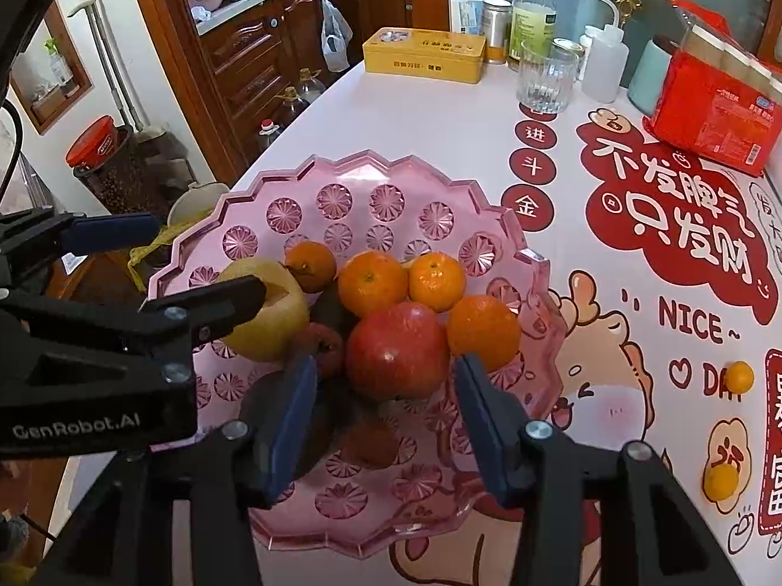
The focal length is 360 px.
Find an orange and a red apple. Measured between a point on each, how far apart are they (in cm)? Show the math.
Orange: at (482, 326), depth ≈ 18.5 cm
Red apple: at (398, 350), depth ≈ 19.1 cm
Offset in the image plane ≈ 4.7 cm
Depth offset = 19.1 − 18.5 = 0.6 cm
Distance = √(offset in the image plane² + depth offset²) = √(4.7² + 0.6²) = 4.7 cm
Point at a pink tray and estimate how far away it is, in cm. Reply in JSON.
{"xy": [359, 202], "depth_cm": 28.6}
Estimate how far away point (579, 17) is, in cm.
44.6
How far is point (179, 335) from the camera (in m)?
0.088
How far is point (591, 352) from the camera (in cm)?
24.3
